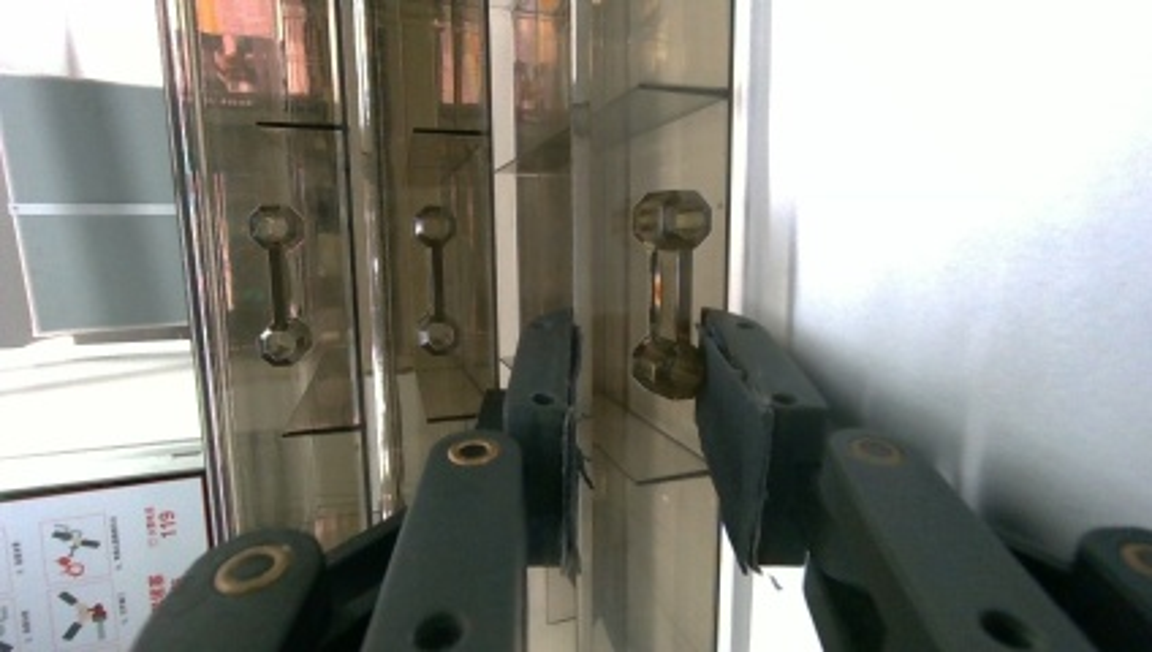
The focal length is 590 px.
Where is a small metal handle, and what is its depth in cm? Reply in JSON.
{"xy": [675, 210], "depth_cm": 9.1}
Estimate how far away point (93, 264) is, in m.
1.505
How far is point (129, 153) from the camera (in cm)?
147.6
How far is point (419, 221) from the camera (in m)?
0.137
